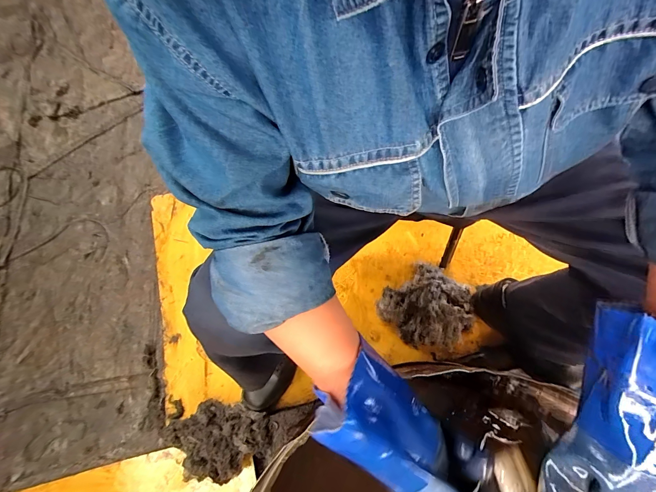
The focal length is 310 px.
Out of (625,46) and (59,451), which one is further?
(59,451)

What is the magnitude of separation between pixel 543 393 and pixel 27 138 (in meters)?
1.00

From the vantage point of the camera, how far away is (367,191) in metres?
0.23

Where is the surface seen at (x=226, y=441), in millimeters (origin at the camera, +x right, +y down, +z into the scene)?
(-209, 404, 631)

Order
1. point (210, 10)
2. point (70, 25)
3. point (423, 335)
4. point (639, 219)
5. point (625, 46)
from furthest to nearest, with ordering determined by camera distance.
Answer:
point (70, 25), point (423, 335), point (639, 219), point (625, 46), point (210, 10)

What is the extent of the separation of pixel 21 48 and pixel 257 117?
0.99 metres

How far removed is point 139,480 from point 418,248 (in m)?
0.82

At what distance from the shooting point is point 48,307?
28.82 inches

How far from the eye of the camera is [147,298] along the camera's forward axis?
2.473 ft

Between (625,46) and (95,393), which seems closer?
(625,46)

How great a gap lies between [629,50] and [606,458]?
0.29 metres

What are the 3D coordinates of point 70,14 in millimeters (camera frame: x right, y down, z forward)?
(-738, -664, 878)

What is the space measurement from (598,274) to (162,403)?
32.65 inches

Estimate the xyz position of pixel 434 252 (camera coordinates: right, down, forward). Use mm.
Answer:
(272, 15, 776)

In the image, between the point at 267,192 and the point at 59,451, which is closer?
the point at 267,192

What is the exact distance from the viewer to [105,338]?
0.73 meters

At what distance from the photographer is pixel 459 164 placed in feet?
0.76

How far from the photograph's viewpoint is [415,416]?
0.28 meters

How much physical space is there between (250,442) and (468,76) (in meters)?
0.71

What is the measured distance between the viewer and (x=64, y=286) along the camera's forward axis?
2.396 feet

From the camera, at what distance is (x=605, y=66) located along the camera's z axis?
20.3 centimetres

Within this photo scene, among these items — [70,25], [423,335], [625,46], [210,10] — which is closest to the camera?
[210,10]

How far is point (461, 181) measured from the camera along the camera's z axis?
247mm
